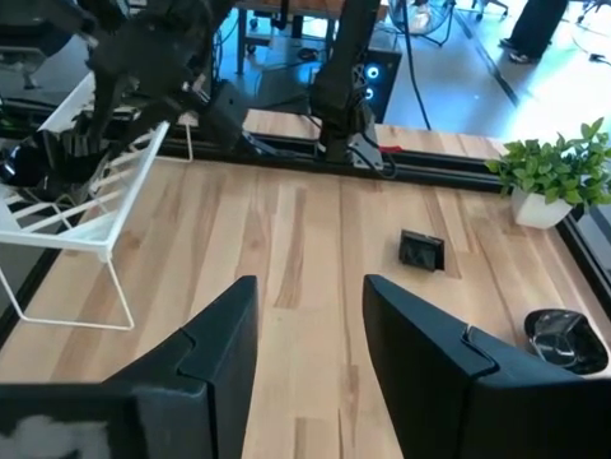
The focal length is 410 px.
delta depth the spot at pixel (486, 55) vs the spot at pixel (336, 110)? 2962 mm
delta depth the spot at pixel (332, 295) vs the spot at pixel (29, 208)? 165 mm
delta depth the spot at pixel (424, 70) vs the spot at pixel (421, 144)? 2409 mm
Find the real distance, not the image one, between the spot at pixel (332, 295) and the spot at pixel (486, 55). 3746 mm
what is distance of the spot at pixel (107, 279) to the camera 499 mm
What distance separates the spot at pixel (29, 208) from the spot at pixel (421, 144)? 658 mm
